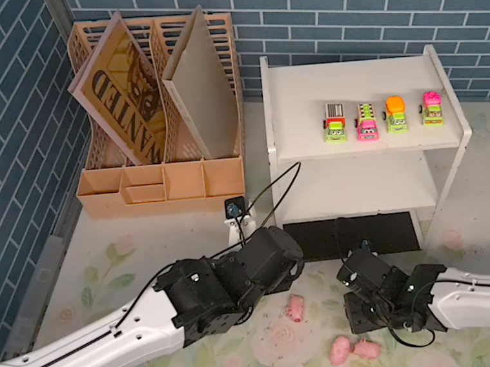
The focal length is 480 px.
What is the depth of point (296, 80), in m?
0.779
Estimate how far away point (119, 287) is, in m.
0.916
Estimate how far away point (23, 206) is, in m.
0.928
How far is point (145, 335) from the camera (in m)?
0.479
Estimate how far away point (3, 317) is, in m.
0.873
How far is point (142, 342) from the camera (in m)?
0.475
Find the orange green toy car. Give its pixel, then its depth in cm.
(394, 115), 69.7 cm
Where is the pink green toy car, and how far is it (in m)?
(430, 107), 0.704 m
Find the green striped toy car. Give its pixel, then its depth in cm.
(368, 130), 68.4 cm
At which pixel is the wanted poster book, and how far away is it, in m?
(119, 82), 0.945 m
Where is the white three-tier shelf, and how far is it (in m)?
(365, 148), 0.690 m
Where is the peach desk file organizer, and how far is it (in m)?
(161, 111), 1.044 m
